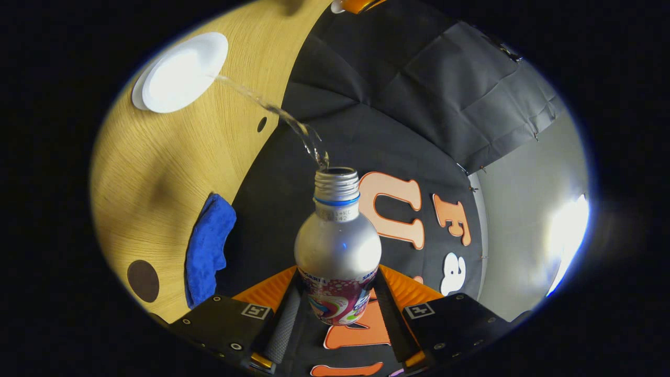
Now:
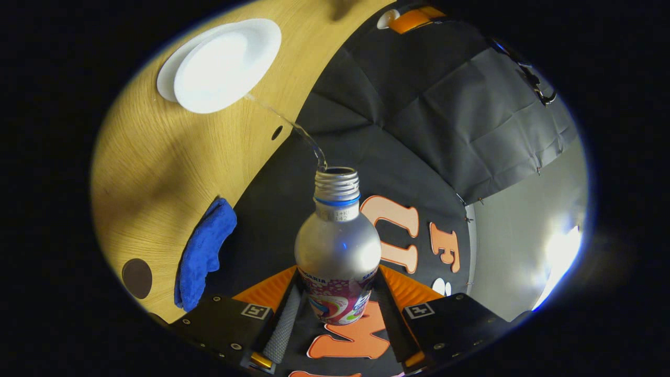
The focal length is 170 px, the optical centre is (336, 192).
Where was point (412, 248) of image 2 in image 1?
[417, 222]
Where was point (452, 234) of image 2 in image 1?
[458, 205]
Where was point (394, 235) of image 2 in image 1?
[397, 210]
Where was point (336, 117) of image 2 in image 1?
[320, 101]
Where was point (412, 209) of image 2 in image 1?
[412, 182]
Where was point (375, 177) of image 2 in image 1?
[370, 154]
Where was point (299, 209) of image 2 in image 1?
[299, 197]
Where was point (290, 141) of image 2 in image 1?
[279, 130]
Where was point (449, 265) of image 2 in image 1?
[459, 237]
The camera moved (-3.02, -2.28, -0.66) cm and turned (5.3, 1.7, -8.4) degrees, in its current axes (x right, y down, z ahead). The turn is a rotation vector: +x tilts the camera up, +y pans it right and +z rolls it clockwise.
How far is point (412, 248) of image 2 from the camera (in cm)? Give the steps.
Same point in image 1: (417, 222)
Lens distortion: too large to triangulate
Estimated depth ≈ 62.7 cm
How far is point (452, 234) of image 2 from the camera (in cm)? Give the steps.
Same point in image 1: (458, 205)
Lens distortion: too large to triangulate
Estimated depth ≈ 84.7 cm
